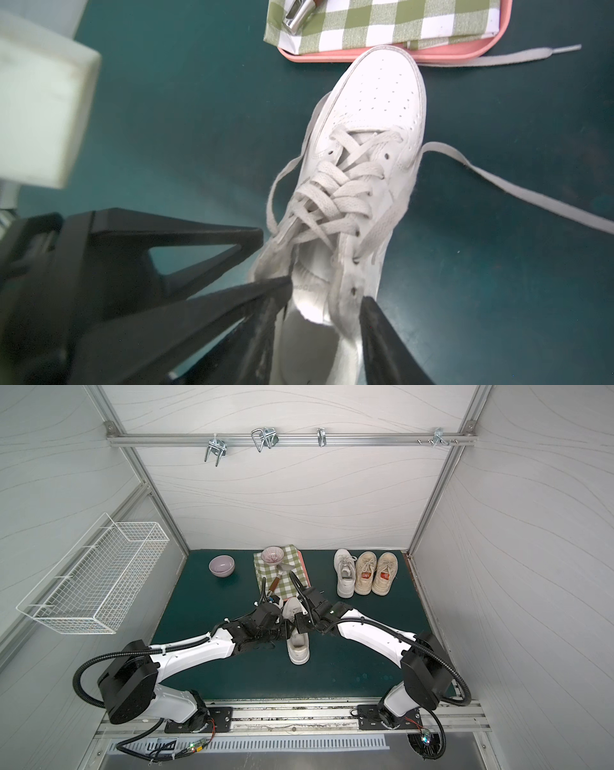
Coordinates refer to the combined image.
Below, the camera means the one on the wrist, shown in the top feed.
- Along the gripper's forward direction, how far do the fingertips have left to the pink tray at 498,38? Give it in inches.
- About 6.1 in.
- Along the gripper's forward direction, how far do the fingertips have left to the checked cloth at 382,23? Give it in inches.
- About 7.6 in.
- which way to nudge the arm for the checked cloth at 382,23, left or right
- Right, no doubt.
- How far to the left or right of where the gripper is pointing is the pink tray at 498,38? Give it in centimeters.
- 15.8 cm to the right.
